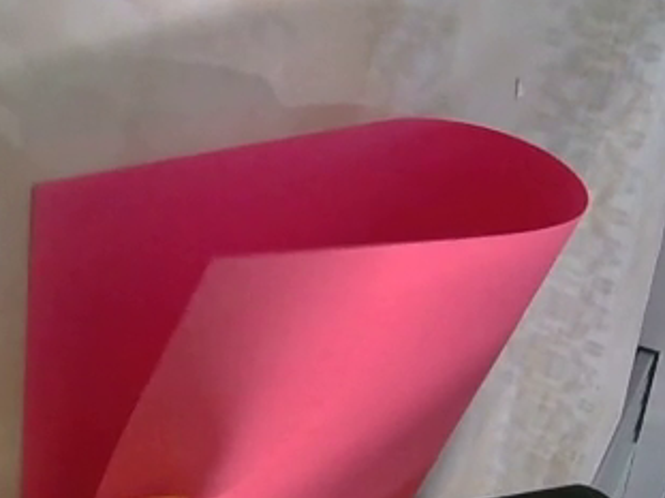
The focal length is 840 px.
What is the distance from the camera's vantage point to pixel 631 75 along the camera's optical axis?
28.8cm

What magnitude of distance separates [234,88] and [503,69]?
93 mm

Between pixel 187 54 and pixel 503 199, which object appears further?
pixel 503 199

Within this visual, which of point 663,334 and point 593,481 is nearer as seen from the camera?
point 593,481

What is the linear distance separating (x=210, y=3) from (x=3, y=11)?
1.06 inches

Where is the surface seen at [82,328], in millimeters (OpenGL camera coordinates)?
(-24, -8, -79)

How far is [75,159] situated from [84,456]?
0.03 meters

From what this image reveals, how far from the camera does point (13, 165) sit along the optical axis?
0.07m

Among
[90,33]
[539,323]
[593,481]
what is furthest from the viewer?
[593,481]

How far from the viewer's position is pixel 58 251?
0.246 ft

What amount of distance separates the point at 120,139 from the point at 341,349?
0.135 feet

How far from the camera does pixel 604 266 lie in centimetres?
34.4

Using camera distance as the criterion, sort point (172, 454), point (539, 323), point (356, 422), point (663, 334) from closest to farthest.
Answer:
point (172, 454) → point (356, 422) → point (539, 323) → point (663, 334)

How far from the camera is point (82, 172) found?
0.08 meters

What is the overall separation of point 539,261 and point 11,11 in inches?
3.46

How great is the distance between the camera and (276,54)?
99 mm

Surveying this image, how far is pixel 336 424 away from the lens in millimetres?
114

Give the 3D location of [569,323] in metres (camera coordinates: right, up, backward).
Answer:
(0.083, -0.026, -0.313)

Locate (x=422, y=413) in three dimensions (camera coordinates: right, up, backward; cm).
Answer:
(1.3, -2.5, -13.1)

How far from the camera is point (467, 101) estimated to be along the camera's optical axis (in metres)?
0.16

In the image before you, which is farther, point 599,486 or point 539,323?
point 599,486

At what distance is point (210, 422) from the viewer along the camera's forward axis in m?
0.10
